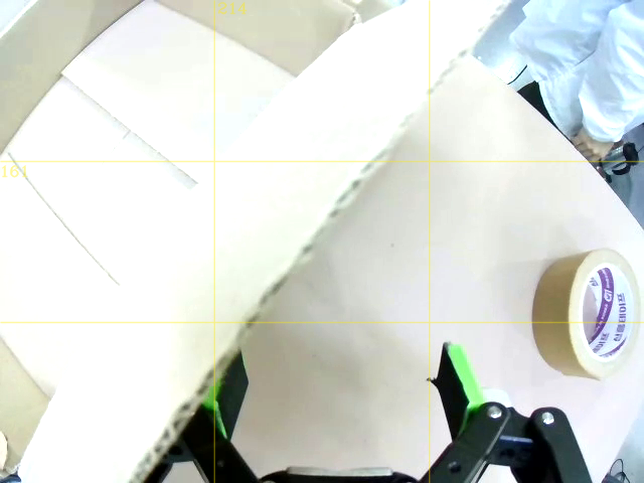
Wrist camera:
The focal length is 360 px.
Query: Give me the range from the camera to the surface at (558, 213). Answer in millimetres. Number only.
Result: 293
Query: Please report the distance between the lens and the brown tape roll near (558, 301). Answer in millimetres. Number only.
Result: 243
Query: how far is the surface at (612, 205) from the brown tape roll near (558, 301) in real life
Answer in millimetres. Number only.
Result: 173
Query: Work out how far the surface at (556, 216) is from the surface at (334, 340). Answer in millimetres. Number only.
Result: 240
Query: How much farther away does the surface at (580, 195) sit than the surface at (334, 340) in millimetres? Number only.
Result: 47
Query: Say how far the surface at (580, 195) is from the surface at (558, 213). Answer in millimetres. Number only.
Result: 44
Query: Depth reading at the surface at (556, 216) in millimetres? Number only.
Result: 293
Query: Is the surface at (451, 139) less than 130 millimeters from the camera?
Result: no
